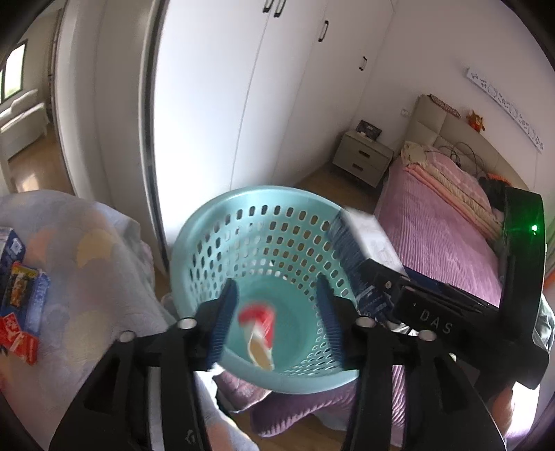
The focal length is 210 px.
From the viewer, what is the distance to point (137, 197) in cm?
58.9

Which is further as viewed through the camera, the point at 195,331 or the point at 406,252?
the point at 406,252

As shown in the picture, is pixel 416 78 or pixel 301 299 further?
pixel 416 78

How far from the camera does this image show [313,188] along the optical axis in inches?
67.01

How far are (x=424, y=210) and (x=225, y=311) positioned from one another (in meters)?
1.094

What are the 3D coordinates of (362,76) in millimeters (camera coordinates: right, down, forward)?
(737, -1333, 1394)

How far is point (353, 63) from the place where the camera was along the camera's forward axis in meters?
1.095

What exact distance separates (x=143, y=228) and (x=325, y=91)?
1.198 m

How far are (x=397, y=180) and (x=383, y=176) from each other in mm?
756

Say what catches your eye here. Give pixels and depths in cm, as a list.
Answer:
- teal basket (208, 236): 25.6 cm

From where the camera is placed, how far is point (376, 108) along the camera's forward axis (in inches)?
67.77

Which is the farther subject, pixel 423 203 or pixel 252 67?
pixel 423 203

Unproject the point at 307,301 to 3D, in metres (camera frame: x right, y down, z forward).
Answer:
(0.055, 0.132, 0.373)

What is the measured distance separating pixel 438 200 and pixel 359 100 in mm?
1274

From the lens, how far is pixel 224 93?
20.21 inches

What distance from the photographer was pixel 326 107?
1219 mm

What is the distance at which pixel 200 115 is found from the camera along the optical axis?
0.491 metres

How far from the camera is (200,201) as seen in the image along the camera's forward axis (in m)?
0.738
